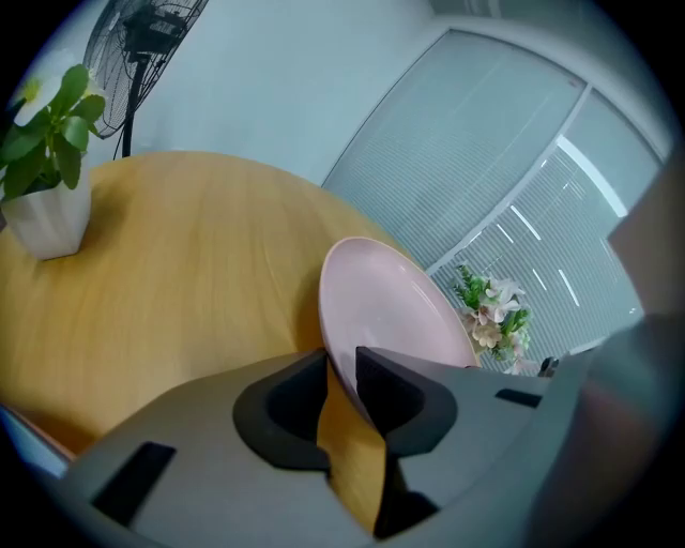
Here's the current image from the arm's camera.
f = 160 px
* **sensor-to-spot at pixel column 427, row 158 distance:** 74 centimetres
* **farther item, the spot at pixel column 393, row 169 vs the spot at pixel column 353, row 203:** The spot at pixel column 353, row 203
* **measured depth of the spot at pixel column 298, row 172:** 114 centimetres
* **dist the spot at pixel column 422, row 174 to the spot at pixel column 353, row 203:** 49 centimetres
* **the spot at pixel column 427, row 322 depth (from camera):** 19 centimetres
* **the spot at pixel column 422, row 174 camera distance:** 77 centimetres
* **sensor-to-spot at pixel column 309, row 125 distance:** 89 centimetres
